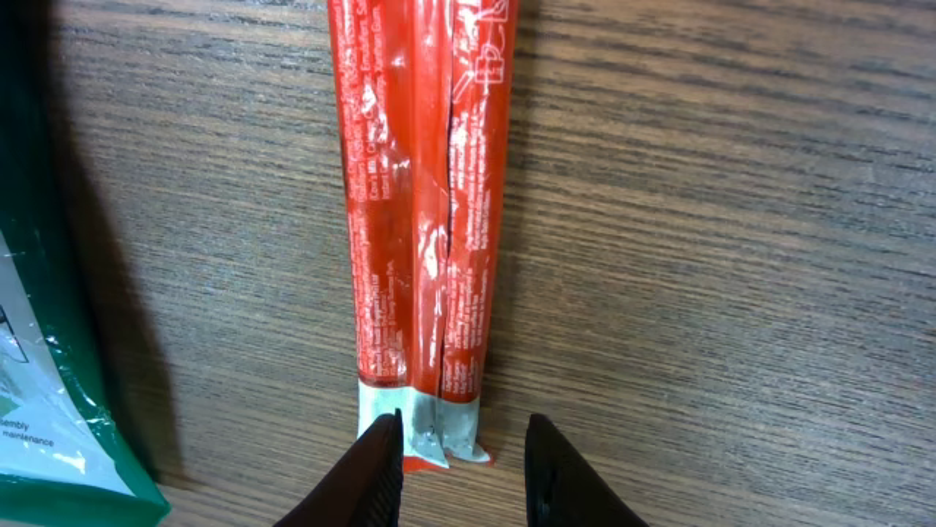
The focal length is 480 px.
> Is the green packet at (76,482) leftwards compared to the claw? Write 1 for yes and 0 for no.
1
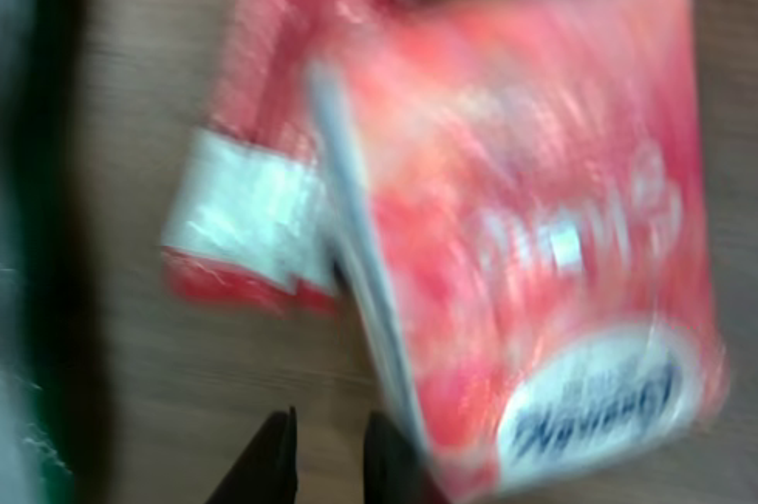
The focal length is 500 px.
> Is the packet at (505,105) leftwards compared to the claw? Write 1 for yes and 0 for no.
0
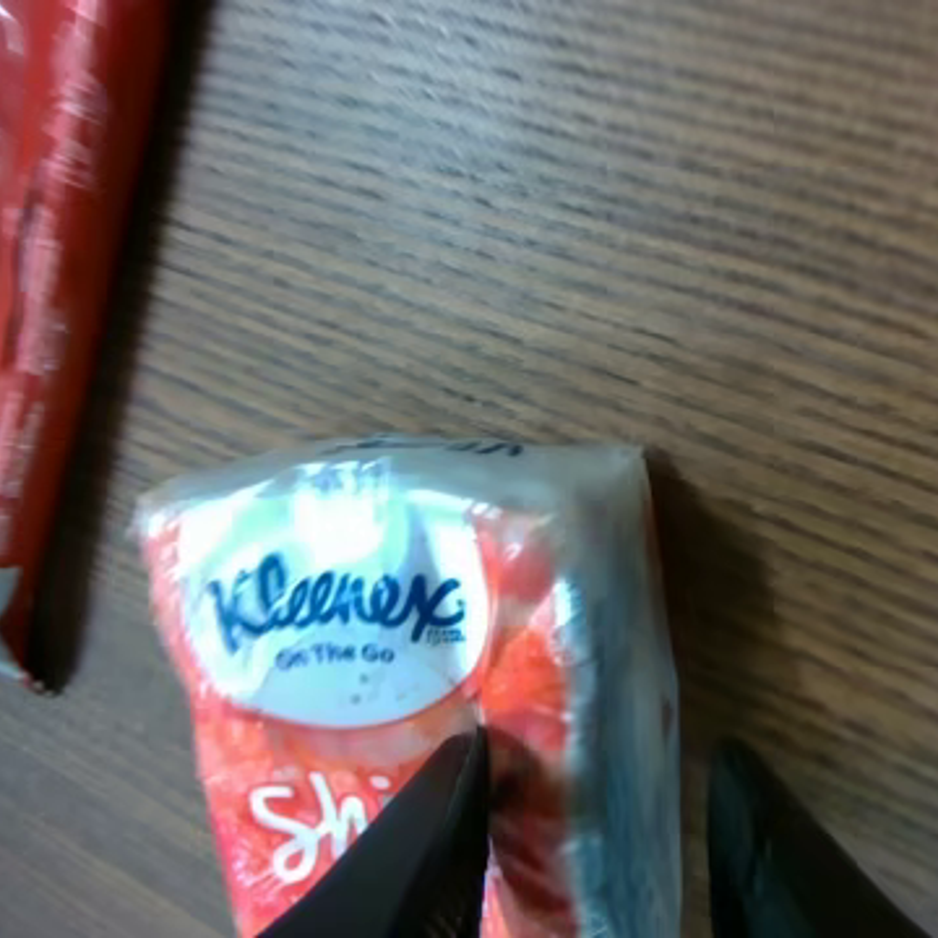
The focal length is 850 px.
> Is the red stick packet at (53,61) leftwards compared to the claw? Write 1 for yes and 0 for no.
1
